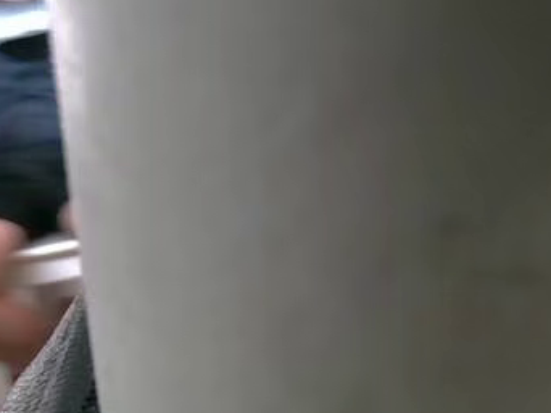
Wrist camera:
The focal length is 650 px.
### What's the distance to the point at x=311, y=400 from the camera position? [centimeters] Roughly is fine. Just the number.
5

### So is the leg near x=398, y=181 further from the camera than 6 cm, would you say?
No

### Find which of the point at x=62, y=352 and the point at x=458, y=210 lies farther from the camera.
point at x=62, y=352

